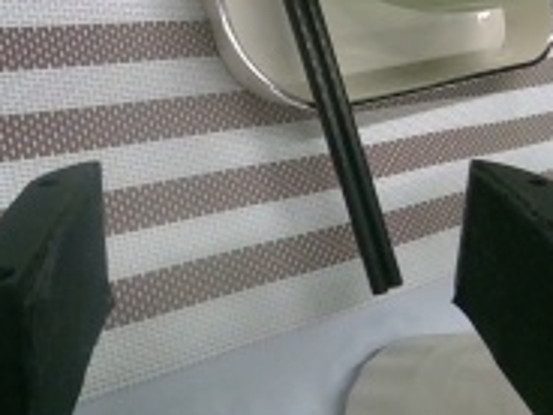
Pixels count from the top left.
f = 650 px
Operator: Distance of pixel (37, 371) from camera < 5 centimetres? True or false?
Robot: False
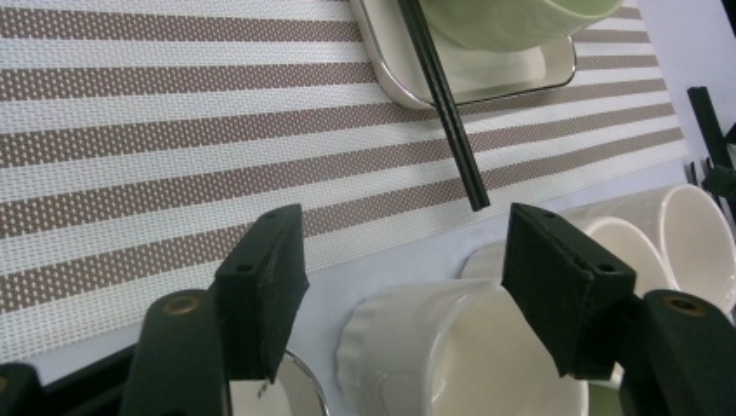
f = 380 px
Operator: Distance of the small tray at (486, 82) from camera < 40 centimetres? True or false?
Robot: True
